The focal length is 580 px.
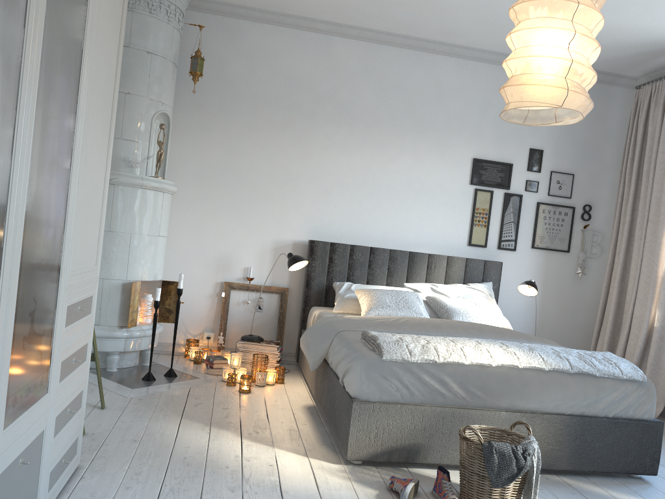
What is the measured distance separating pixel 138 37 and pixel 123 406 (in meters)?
2.39

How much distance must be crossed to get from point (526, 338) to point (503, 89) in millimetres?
1990

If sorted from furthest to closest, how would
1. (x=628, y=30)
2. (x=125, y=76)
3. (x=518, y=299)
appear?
(x=518, y=299)
(x=628, y=30)
(x=125, y=76)

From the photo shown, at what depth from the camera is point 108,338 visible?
3843 mm

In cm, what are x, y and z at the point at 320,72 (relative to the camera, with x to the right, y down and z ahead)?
(-10, -155, 477)

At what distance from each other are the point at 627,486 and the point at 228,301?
3054 mm

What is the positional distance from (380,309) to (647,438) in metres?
1.77

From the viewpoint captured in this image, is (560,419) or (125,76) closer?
(560,419)

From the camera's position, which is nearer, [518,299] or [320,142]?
[320,142]

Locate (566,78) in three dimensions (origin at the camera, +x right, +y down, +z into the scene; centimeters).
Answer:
(82, -63, 200)

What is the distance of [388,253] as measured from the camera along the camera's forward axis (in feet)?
15.6

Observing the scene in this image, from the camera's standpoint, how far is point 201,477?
240cm

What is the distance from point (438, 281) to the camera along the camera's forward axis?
15.9ft

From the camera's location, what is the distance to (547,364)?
2.86 metres

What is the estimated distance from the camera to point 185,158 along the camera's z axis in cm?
462

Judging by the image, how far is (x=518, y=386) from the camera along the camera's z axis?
2781mm

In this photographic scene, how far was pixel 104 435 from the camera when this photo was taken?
8.99 ft

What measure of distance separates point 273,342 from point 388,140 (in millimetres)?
1941

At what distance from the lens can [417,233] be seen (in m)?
4.97

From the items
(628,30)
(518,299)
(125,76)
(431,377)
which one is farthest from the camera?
(518,299)

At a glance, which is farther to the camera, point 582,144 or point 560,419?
point 582,144

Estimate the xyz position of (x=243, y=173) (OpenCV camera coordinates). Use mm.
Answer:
(-724, -710, 4704)

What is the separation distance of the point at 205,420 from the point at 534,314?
3261 millimetres
